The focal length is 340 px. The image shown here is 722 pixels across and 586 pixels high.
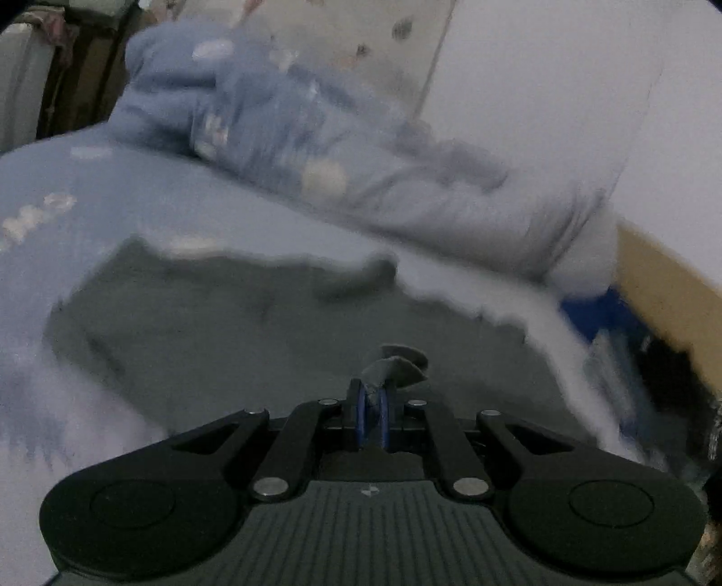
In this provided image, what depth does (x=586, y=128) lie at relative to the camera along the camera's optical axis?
3.544ft

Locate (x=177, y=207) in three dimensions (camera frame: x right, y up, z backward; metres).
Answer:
(-0.261, 0.136, -0.385)

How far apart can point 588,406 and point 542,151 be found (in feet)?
3.683

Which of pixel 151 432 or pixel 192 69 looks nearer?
pixel 151 432

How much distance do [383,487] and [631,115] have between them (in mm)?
1823

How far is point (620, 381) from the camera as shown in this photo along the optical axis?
454mm

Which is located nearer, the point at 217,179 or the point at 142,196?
the point at 142,196

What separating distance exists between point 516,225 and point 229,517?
2.603 feet

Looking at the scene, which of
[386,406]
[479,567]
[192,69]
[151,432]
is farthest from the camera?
[192,69]

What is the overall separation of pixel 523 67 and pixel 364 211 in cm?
101.5

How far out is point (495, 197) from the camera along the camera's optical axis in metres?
0.707

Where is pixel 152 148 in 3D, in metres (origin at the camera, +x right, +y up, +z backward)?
(-0.438, 0.320, -0.511)

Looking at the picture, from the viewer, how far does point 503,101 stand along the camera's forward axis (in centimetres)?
103.0

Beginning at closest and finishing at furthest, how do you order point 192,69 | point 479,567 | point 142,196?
1. point 479,567
2. point 142,196
3. point 192,69

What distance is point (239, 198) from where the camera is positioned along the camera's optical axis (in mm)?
493

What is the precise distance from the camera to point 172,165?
1.631ft

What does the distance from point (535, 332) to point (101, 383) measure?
2.040 feet

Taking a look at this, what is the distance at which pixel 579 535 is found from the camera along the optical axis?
0.039 meters

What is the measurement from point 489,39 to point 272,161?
1.015 meters

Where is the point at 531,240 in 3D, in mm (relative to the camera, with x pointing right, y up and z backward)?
(398, 171, -770)

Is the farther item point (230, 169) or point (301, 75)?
point (301, 75)

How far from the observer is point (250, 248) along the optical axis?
1.251ft

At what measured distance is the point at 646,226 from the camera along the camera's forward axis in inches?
40.22
